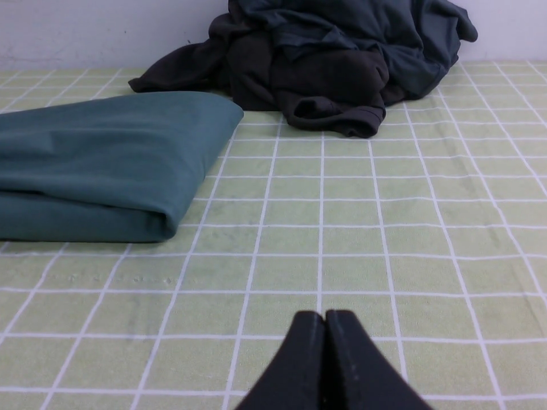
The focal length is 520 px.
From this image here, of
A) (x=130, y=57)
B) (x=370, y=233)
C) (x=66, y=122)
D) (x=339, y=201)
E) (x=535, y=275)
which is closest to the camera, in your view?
(x=535, y=275)

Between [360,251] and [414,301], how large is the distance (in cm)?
6.0

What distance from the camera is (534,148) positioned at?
49.1cm

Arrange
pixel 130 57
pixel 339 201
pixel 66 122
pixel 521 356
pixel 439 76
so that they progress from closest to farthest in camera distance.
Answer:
pixel 521 356 → pixel 339 201 → pixel 66 122 → pixel 439 76 → pixel 130 57

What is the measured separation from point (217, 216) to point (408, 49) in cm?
31.8

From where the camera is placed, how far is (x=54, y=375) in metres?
0.297

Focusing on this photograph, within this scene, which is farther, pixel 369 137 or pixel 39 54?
pixel 39 54

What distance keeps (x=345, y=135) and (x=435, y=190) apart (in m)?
0.133

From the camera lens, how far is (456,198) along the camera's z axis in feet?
1.395

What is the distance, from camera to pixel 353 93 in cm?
55.2

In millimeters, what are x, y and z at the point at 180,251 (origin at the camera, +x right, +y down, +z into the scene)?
(-68, 35, 384)

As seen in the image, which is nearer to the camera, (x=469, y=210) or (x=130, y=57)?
(x=469, y=210)

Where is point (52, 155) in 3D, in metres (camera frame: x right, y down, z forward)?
(-0.180, -0.041, 0.438)

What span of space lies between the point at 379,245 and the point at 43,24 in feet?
1.986

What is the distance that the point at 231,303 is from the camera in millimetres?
335

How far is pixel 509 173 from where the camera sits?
1.493 ft

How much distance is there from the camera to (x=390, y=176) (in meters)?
0.463

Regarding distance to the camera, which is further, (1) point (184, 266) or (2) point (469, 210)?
(2) point (469, 210)

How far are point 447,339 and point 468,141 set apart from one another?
10.85 inches

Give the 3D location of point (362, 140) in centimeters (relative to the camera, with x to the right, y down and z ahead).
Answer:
(9.1, -6.6, 52.8)

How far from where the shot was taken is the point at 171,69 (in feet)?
2.180

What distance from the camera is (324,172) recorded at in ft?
1.560

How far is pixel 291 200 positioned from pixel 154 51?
0.424 m
